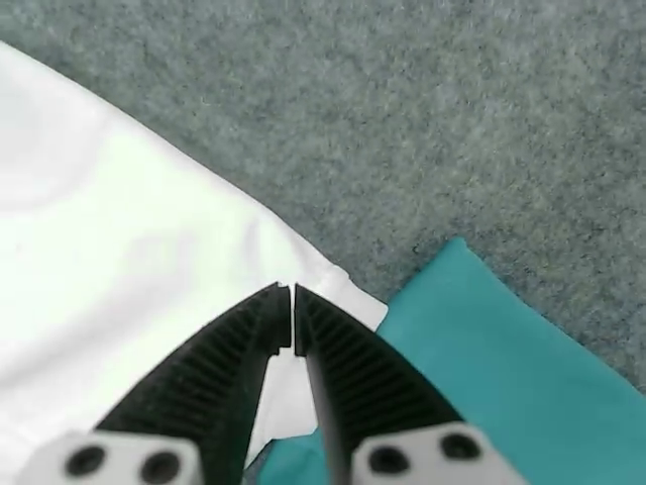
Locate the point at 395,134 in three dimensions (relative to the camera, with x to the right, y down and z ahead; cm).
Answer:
(2.9, -3.8, 17.0)

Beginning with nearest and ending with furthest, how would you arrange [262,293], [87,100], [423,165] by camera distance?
[262,293] < [87,100] < [423,165]

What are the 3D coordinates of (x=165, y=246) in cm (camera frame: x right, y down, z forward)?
(-5.7, 0.3, 17.0)

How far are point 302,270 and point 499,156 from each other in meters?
0.088

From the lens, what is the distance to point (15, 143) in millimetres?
154

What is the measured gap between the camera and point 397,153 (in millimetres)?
172

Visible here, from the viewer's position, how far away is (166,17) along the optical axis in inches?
5.95

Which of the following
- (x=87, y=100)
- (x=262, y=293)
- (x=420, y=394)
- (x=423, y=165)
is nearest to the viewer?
(x=420, y=394)

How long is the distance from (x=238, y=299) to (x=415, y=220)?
0.075 meters

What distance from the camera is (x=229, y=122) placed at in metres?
0.162

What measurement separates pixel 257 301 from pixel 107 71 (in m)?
0.095

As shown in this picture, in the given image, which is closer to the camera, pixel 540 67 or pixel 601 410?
pixel 540 67

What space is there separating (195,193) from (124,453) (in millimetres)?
107

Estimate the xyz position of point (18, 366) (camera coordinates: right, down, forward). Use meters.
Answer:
(-0.114, 0.049, 0.174)

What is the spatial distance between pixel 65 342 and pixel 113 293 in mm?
27

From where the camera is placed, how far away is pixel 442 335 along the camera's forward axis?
17.9cm

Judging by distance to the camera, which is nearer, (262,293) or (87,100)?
(262,293)

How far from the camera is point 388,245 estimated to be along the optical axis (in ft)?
0.592

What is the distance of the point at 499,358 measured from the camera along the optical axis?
183 mm

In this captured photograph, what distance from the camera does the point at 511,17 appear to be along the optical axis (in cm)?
16.5

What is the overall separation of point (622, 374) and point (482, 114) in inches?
5.41

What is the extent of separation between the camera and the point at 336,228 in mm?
177

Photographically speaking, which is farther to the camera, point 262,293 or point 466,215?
point 466,215
